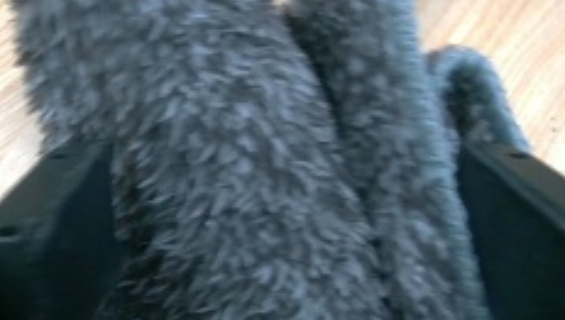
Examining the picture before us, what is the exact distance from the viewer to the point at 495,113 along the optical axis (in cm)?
11.7

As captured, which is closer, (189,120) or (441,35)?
(189,120)

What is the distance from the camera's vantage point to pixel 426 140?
0.297 feet

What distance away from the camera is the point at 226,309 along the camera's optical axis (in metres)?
0.080

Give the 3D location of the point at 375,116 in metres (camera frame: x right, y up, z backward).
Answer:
(0.016, 0.007, -0.094)

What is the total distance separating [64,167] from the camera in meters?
0.080

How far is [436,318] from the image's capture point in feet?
0.266

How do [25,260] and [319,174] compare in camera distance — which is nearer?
[25,260]

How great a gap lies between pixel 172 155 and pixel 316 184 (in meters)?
0.024

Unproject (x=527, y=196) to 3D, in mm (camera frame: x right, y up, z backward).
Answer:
(35, -5, -78)

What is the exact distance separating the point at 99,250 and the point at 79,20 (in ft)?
0.144

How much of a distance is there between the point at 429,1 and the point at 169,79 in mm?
97

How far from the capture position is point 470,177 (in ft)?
0.295

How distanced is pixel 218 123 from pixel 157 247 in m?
0.023

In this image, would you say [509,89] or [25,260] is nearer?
[25,260]

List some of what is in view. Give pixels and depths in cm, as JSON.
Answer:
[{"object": "folded grey fuzzy cloth", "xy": [265, 199], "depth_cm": 8.4}]

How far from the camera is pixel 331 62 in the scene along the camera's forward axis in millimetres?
99

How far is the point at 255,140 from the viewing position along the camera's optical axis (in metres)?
0.088
